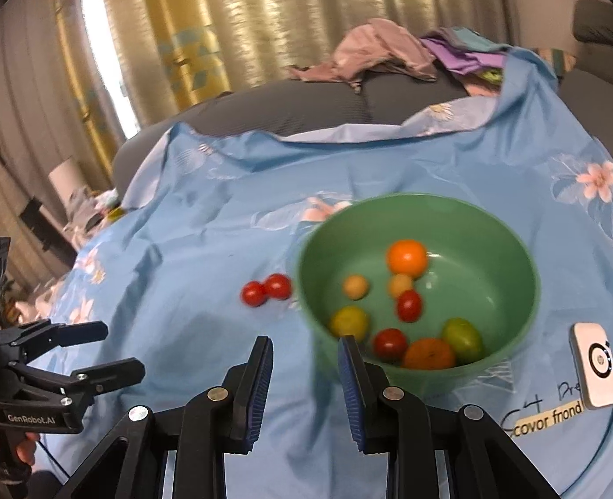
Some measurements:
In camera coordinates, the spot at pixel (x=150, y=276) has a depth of fifteen inches.
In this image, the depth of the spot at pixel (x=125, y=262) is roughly sixteen inches.
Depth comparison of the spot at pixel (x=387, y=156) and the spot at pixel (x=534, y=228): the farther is the spot at pixel (x=387, y=156).
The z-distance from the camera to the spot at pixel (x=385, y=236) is twelve inches.
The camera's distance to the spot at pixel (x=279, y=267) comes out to thirteen inches.
